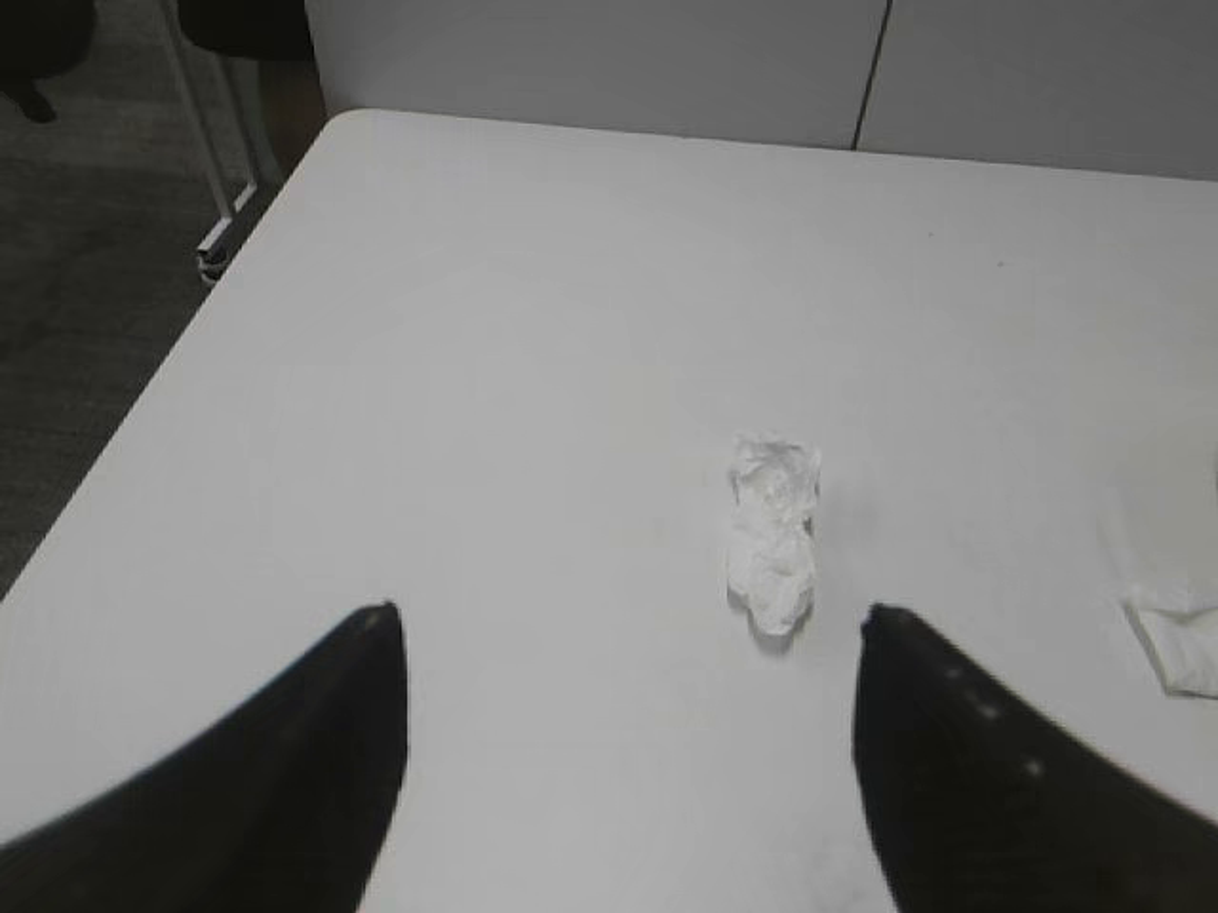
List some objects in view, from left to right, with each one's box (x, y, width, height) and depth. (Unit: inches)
- crumpled white tissue: [727, 436, 93, 201], 16.2 in
- crumpled white tissue: [1125, 584, 93, 114], 16.2 in

